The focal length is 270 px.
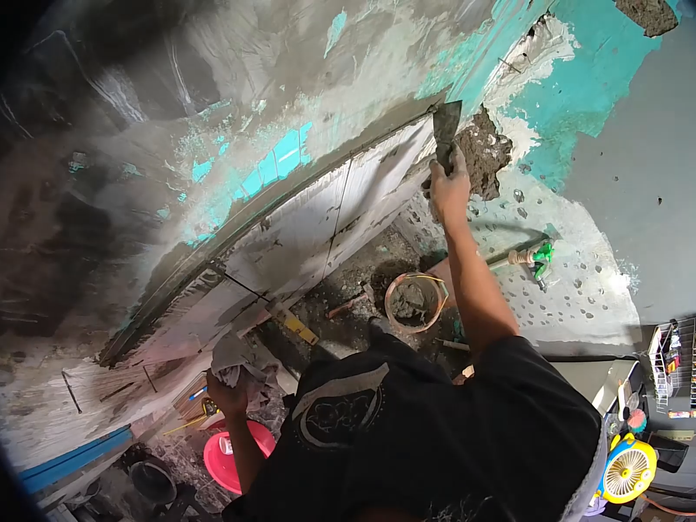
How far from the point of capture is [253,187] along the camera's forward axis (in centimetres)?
28.6

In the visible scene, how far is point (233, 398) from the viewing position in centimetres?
44.6

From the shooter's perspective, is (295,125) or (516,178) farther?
(516,178)

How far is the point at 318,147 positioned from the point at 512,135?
59.0 cm

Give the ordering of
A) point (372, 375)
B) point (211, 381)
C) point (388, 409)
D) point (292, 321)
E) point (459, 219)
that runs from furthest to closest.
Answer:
point (292, 321)
point (211, 381)
point (459, 219)
point (372, 375)
point (388, 409)

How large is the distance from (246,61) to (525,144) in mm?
723

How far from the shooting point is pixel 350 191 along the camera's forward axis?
50.9cm

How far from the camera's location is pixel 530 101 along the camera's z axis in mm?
460

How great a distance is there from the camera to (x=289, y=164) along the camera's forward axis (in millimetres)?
303

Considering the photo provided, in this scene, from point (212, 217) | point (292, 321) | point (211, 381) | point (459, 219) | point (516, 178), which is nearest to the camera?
point (212, 217)

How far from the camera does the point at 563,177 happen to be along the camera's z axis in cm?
52.3

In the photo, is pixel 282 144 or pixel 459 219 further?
pixel 459 219

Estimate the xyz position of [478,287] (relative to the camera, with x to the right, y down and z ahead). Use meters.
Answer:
(0.196, 0.039, 0.368)

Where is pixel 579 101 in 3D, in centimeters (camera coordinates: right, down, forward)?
(50.7, -36.7, 34.4)

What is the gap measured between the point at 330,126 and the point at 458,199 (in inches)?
8.43

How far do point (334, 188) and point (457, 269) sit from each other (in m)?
0.240

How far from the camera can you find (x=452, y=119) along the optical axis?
15.64 inches

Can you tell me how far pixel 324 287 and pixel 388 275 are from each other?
362 millimetres

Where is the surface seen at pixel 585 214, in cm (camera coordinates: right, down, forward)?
(65.7, -13.4, 52.1)

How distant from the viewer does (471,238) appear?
0.371 meters

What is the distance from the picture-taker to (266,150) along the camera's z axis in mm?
245

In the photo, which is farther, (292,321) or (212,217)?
(292,321)

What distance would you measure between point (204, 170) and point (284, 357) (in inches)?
48.39
